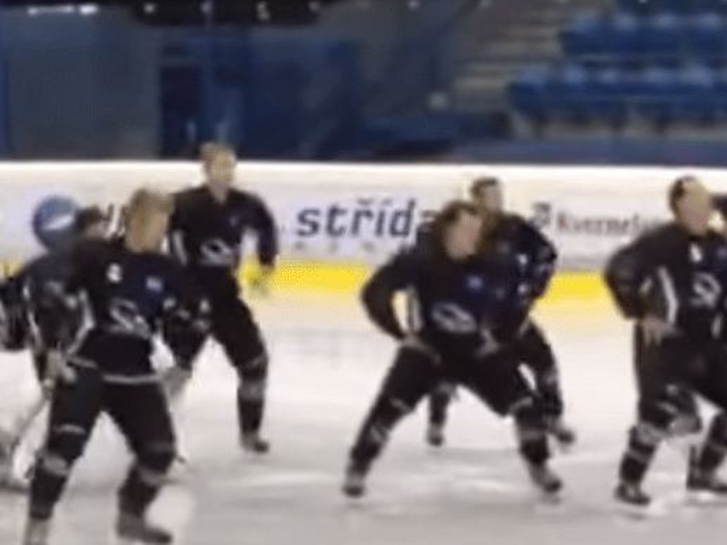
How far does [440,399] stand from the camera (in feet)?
68.2

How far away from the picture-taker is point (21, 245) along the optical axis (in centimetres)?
3208

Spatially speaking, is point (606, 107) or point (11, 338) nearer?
point (11, 338)

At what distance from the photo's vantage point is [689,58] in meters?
35.2

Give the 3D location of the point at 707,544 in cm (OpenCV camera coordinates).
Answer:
(143, 113, 1697)

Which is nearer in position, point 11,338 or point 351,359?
point 11,338

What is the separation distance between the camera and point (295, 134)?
115ft

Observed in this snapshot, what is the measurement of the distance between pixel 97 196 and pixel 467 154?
440 centimetres

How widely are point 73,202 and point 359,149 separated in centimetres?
383

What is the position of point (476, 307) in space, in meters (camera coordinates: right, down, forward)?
(0.50, 0.16, 18.08)

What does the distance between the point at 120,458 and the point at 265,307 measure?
8710 mm

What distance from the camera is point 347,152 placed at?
115ft

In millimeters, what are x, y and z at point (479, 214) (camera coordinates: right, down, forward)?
(534, -266, 18646)

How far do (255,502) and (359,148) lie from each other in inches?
656

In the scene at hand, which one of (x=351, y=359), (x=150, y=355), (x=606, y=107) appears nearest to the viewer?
(x=150, y=355)

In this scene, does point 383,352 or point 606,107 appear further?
point 606,107

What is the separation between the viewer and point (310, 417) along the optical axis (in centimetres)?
2230

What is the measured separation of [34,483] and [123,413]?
1.79 ft

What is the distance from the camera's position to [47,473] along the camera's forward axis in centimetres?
1628

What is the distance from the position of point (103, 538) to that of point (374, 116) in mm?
18242

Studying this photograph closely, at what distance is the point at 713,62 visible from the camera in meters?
35.2

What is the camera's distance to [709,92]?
114 ft

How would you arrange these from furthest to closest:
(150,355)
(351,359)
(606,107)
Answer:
1. (606,107)
2. (351,359)
3. (150,355)
